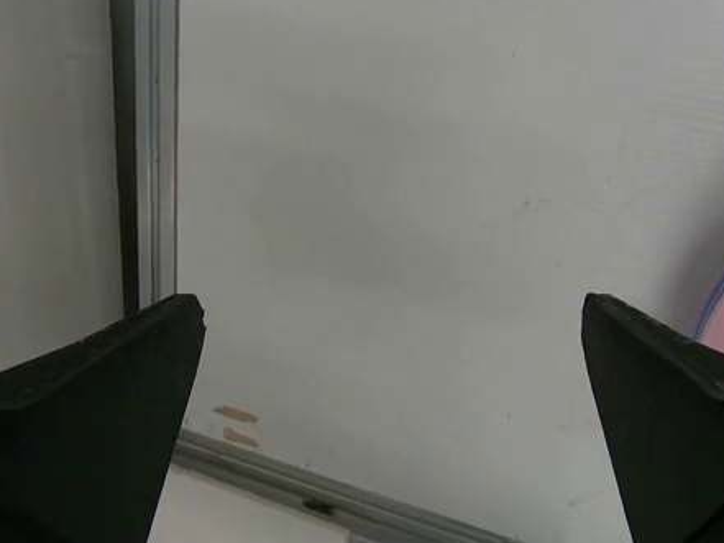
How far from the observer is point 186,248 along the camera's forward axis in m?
0.40

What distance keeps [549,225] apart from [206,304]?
21.5 cm

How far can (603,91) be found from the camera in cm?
27.6

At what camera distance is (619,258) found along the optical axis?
11.87 inches

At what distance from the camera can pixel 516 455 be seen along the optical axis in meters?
0.36

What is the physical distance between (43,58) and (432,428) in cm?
31.3

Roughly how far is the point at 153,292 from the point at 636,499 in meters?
0.37

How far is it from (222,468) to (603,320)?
0.38 m

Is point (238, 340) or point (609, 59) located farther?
point (238, 340)

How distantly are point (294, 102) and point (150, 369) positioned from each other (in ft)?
0.76

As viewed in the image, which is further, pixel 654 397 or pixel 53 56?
pixel 53 56

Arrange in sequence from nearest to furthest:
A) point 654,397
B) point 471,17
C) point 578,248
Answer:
point 654,397 → point 471,17 → point 578,248

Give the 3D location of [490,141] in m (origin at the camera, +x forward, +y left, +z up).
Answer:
(0.304, -0.062, 0.063)

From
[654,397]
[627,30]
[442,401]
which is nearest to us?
[654,397]

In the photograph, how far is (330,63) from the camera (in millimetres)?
318

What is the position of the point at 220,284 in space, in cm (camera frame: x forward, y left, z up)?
(39.4, 8.4, -0.8)

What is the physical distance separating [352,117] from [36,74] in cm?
19.5

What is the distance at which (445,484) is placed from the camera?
38.9 cm

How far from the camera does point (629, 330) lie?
0.12 metres

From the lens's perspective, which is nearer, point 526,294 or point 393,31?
point 393,31

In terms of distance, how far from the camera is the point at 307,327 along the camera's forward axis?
38.3 cm

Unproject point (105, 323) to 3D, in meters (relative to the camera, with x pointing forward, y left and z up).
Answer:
(0.484, 0.185, -0.038)

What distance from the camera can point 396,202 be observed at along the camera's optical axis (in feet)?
1.09
